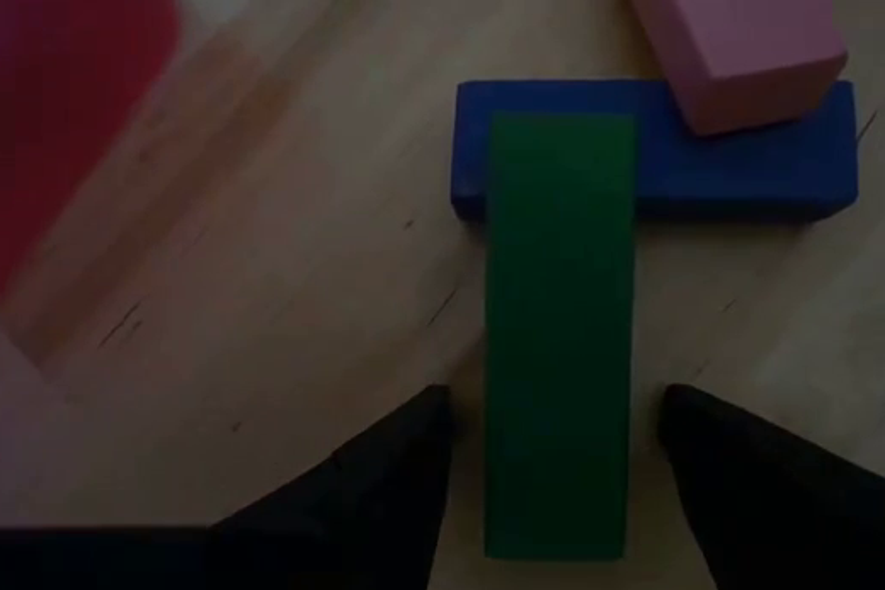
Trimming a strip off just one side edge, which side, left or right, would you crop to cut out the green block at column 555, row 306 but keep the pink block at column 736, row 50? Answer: left
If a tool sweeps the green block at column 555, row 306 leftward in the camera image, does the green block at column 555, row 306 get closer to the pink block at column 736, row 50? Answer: no
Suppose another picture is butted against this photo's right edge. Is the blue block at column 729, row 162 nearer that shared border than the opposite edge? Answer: yes
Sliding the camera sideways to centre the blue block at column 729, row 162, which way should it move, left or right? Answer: right
